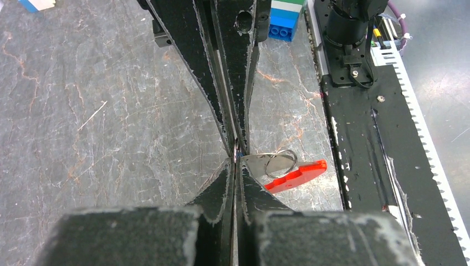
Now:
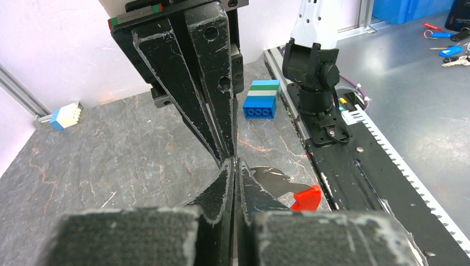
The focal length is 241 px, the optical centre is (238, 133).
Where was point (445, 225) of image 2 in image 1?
[442, 192]
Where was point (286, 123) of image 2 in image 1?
[305, 51]
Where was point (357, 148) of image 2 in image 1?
[378, 97]
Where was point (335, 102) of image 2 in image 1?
[368, 34]
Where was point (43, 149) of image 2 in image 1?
[17, 34]
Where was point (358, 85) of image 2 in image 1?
[403, 16]
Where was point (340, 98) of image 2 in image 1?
[375, 30]
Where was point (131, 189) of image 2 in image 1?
[123, 101]
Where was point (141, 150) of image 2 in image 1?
[134, 56]
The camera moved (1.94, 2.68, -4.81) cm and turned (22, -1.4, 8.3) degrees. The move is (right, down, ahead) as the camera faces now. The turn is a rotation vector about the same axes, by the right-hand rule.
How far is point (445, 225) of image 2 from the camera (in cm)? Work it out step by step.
Same point in image 1: (442, 192)
Lens distortion: small
With the camera's turn undone = (442, 192) rotated by (-22, 1.4, -8.3) degrees = (503, 269)
Disparity in x = 503 − 445 = 58 px
Pixels from centre = 503 − 238 = 265 px
Depth = (focal length × move right − pixels from centre × move ahead) ÷ disparity = (241 × 1.94 − 265 × (-4.81)) ÷ 58 = (467.54 − (-1274.65)) ÷ 58 = 1742.19 ÷ 58 = 30.0 cm
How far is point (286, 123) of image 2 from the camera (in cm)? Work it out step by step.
Same point in image 1: (305, 51)
Lens distortion: small
With the camera's turn undone = (305, 51) rotated by (-22, 1.4, -8.3) degrees = (302, 137)
Disparity in x = 302 − 286 = 16 px
Pixels from centre = 302 − 238 = 64 px
Depth = (focal length × move right − pixels from centre × move ahead) ÷ disparity = (241 × 1.94 − 64 × (-4.81)) ÷ 16 = (467.54 − (-307.84)) ÷ 16 = 775.38 ÷ 16 = 48.5 cm
